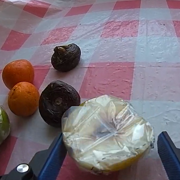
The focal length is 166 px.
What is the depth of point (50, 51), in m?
0.24
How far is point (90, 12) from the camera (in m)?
0.32
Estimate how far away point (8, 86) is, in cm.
17.7
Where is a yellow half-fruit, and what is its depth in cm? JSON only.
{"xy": [107, 135], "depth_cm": 10.5}
